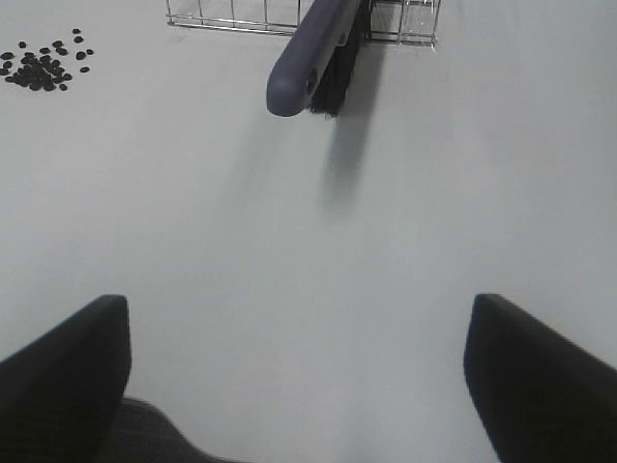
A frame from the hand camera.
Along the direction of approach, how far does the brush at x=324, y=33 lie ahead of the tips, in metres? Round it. around 0.28 metres
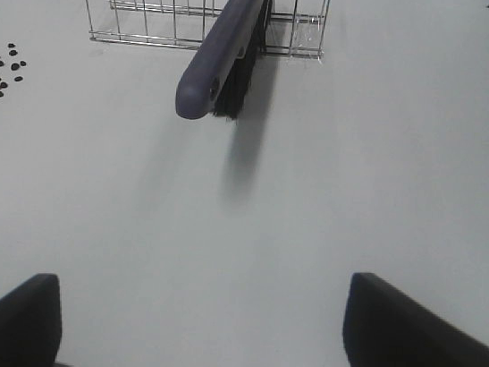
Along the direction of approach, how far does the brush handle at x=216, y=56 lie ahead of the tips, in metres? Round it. around 0.26 metres
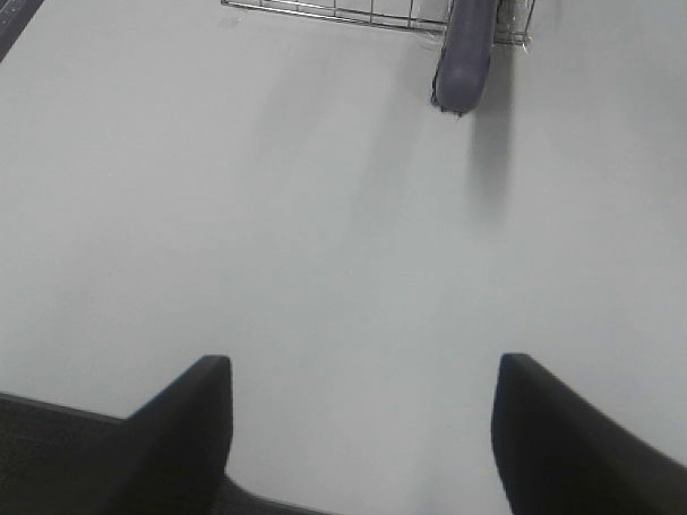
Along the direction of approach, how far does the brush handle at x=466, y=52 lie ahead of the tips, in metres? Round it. around 0.24 metres
